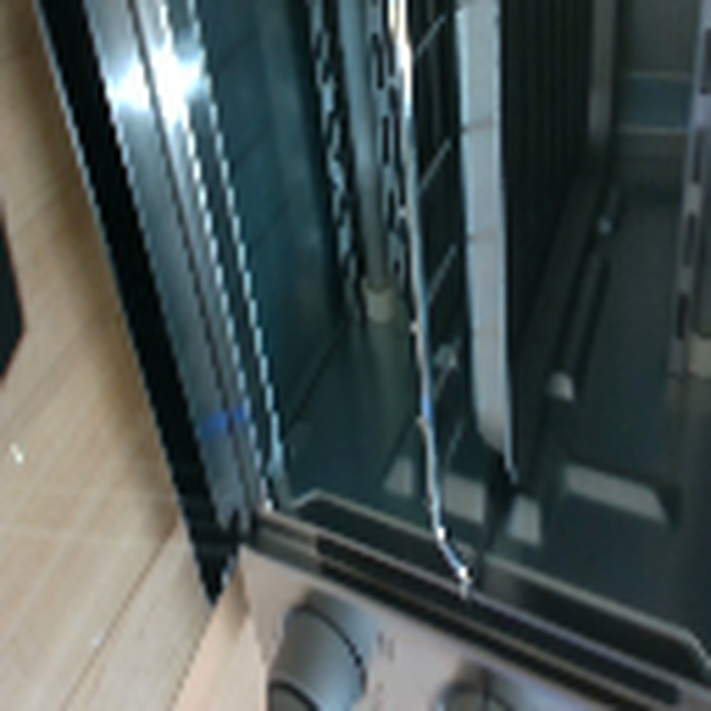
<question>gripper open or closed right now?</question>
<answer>Can't tell, no gripper fingers are visible in this photo.</answer>
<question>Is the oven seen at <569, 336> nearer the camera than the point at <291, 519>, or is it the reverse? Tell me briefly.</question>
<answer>The point at <291, 519> is nearer.</answer>
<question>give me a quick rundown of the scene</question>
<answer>Tilted close-up of an oven with a dark interior and a wire rack inside. A light panel with grey knobs runs along the bottom of the photo. There's a light wood-look surface on the left, with part of something black at the left edge.</answer>
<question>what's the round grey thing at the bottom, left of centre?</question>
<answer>A control knob</answer>
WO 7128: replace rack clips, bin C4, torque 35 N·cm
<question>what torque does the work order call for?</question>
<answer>35 N·cm</answer>
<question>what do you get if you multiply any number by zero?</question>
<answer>Zero</answer>
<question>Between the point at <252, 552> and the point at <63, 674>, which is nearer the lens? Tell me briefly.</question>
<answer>The point at <63, 674> is nearer.</answer>
